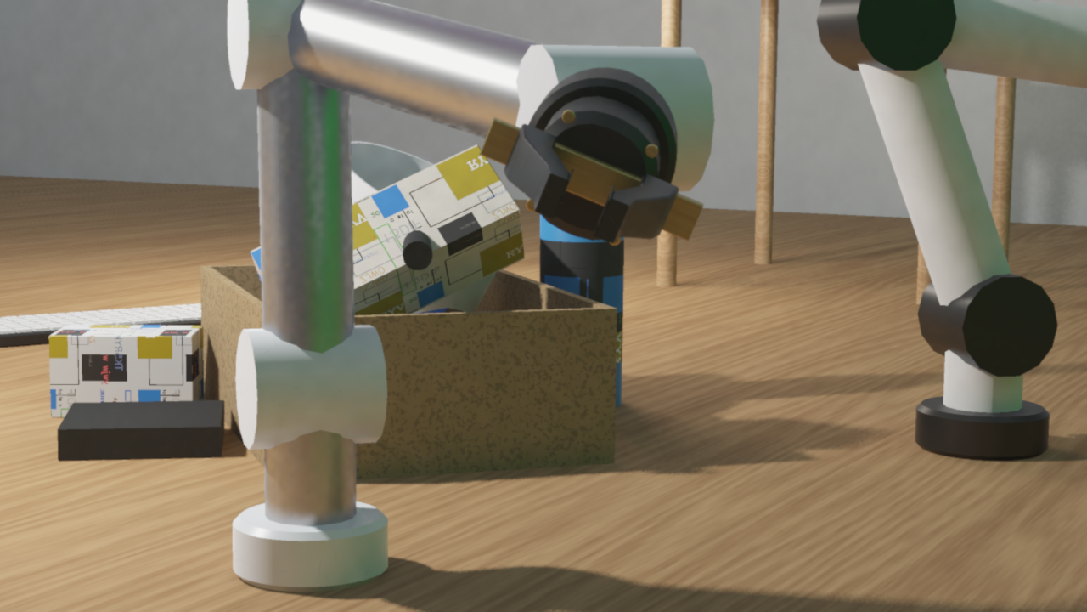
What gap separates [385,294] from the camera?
138.7 centimetres

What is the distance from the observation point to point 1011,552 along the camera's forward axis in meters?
1.141

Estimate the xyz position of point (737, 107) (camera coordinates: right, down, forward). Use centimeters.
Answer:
(44.0, -45.0, 410.6)

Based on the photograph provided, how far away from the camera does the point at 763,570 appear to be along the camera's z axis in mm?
1091

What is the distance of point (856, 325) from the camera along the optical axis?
7.205 feet

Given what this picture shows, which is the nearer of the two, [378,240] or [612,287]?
[378,240]

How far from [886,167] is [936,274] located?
8.468 ft

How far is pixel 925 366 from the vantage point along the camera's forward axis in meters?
1.880

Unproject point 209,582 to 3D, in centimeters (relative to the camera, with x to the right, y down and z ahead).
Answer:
(-19.4, 16.1, 105.3)

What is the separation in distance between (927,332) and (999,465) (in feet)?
0.431

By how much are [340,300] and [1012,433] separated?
2.017 feet

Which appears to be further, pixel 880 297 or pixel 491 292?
pixel 880 297

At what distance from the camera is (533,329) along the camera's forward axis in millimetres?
1356

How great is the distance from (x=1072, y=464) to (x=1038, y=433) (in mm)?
36

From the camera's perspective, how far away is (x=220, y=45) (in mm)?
4770

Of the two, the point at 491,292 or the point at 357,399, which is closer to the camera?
the point at 357,399

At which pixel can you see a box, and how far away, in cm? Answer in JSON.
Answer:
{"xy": [142, 430], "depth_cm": 138.4}

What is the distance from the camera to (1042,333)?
141.5cm
